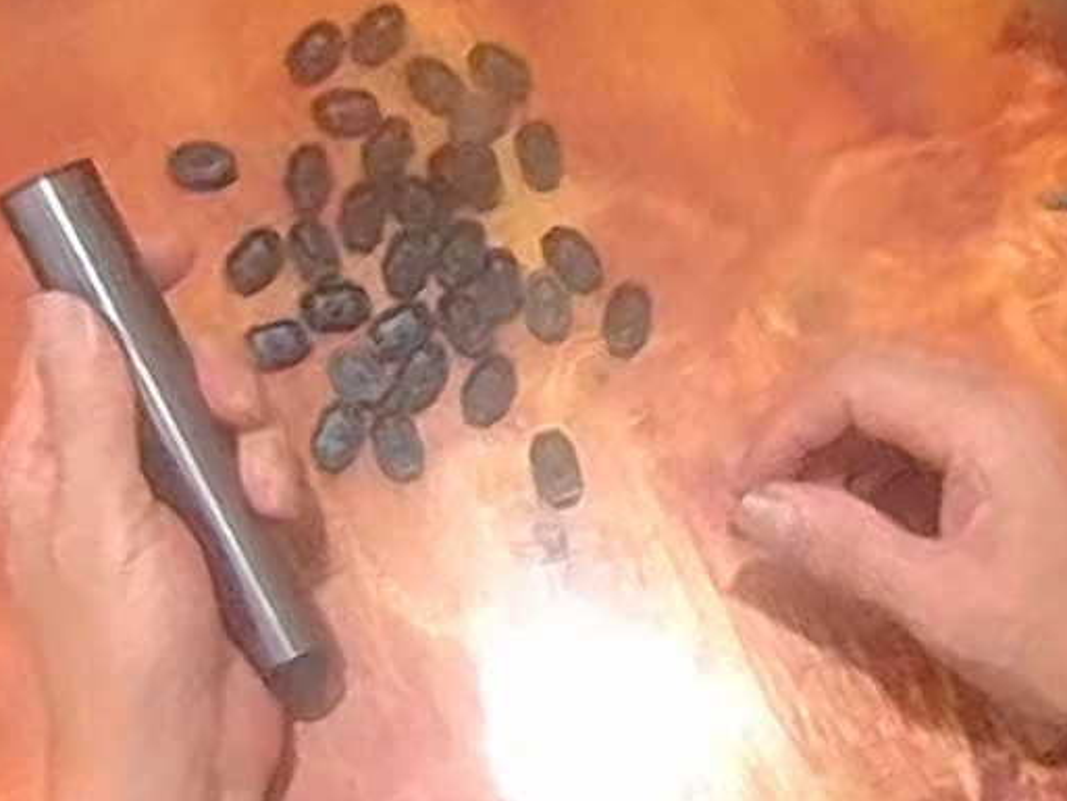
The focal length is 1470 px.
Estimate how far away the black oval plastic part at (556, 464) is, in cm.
43.9
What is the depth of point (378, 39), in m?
0.476
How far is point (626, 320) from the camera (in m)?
0.451
